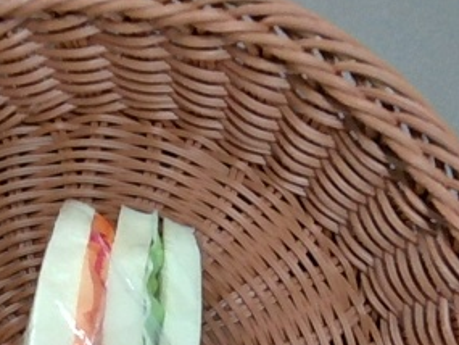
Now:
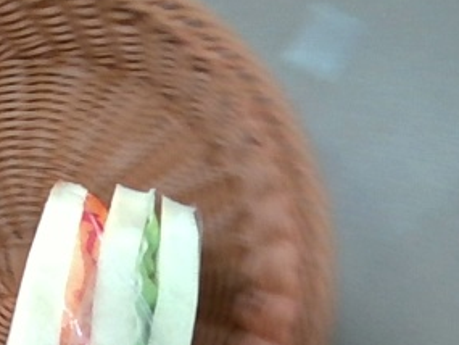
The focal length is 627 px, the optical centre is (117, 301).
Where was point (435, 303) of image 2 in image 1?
out of view
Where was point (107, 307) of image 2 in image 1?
moved
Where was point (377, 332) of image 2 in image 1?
out of view
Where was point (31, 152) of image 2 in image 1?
hidden
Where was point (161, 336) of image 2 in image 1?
moved
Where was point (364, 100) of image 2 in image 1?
out of view
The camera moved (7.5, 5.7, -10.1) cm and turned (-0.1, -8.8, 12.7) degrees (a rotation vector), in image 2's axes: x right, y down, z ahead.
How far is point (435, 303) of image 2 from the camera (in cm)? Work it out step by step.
In image 1: out of view, so can't triangulate
Depth by eye ≈ 30.1 cm
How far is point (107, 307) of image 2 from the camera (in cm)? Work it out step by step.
In image 1: it moved, so can't triangulate
Depth by eye ≈ 17.7 cm
